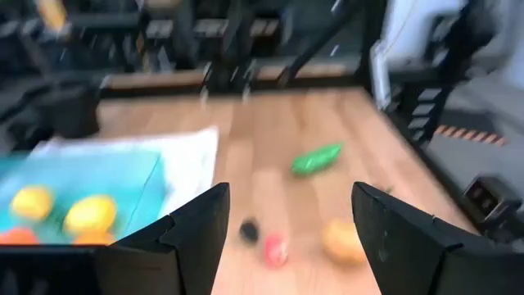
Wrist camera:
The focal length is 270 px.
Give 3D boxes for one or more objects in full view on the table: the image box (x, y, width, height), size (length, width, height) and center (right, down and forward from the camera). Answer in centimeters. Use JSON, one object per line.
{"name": "pink round object", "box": [264, 234, 24, 34], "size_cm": [2.7, 2.6, 2.2], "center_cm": [1.7, 12.1, 30.4]}
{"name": "small black object", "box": [240, 220, 19, 23], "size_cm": [2.0, 2.0, 2.0], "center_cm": [-1.6, 10.6, 32.8]}

